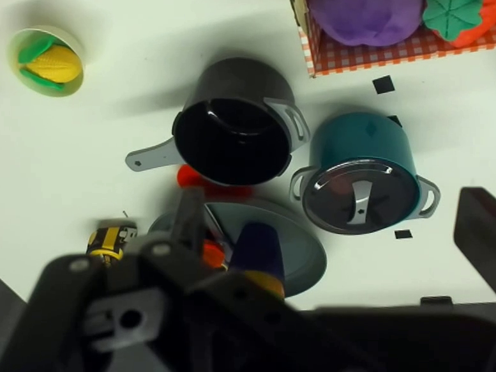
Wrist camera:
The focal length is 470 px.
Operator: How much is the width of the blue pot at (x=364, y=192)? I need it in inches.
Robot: 5.0
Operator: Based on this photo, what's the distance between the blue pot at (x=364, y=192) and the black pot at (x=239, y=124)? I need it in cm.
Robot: 15.4
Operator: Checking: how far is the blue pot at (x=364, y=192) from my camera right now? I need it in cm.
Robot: 45.7
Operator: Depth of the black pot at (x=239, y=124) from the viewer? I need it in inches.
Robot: 20.6
